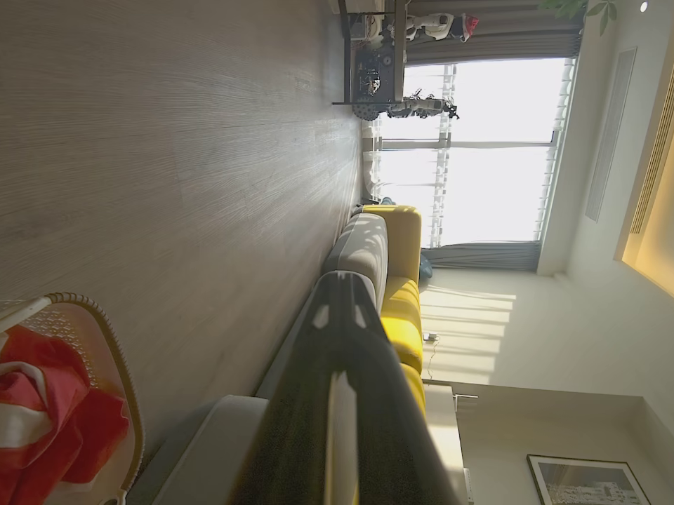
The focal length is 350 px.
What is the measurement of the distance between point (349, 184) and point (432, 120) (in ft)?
4.620

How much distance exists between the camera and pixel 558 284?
385.9 cm

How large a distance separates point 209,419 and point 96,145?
528mm

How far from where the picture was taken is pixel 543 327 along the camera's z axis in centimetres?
302.4

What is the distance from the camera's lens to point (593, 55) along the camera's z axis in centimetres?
309.7

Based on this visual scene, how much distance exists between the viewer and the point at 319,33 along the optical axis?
178.5 centimetres

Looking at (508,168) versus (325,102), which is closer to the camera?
(325,102)

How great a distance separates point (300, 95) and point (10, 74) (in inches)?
49.11

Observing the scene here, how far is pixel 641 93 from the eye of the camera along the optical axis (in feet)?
9.052

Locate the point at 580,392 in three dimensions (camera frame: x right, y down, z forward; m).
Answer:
(1.707, 0.987, 2.327)

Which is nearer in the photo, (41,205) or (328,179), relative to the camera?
(41,205)

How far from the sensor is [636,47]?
2.790 m

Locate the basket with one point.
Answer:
(115,364)

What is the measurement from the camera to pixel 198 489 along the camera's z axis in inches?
21.99

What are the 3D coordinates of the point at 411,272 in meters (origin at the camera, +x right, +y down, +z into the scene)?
(0.658, 0.176, 3.044)

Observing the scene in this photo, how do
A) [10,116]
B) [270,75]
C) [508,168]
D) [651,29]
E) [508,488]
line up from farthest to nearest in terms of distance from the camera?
[508,168] > [651,29] > [508,488] > [270,75] > [10,116]

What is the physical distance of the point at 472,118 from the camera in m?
3.550

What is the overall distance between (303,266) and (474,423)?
1.720 m
